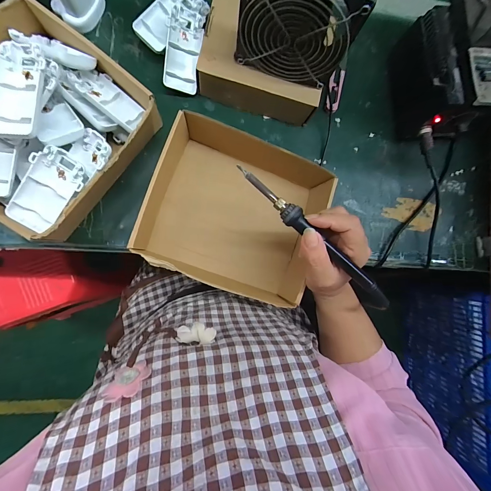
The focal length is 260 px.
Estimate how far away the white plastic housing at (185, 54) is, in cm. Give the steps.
Edges: (188, 9), (178, 91)
Real size across the line of sight ≈ 11.2 cm
Size in pixels = √((188 - 178)² + (91 - 9)²) = 83 px
Distance from the camera = focal length · real size / size in pixels = 260 · 11.2 / 83 = 35.1 cm
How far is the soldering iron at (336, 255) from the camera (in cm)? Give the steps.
Edges: (239, 165), (380, 309)
Real size across the line of sight ≈ 21.1 cm
Size in pixels = √((380 - 239)² + (309 - 165)²) = 202 px
Distance from the camera = focal length · real size / size in pixels = 260 · 21.1 / 202 = 27.2 cm
